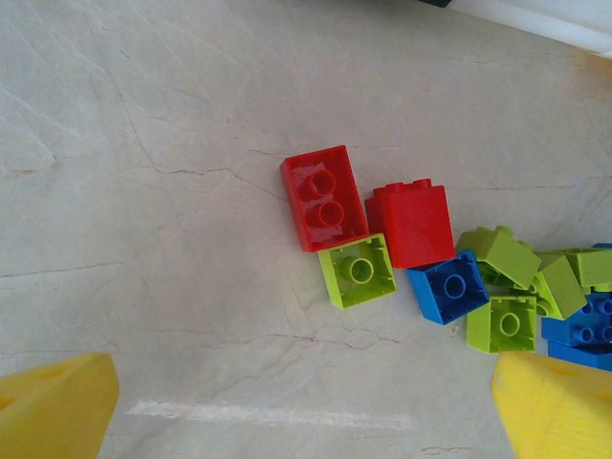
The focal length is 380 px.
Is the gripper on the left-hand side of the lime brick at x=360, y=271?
Yes.
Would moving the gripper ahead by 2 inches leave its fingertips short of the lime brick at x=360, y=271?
Yes.
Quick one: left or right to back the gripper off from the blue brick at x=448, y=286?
Left.
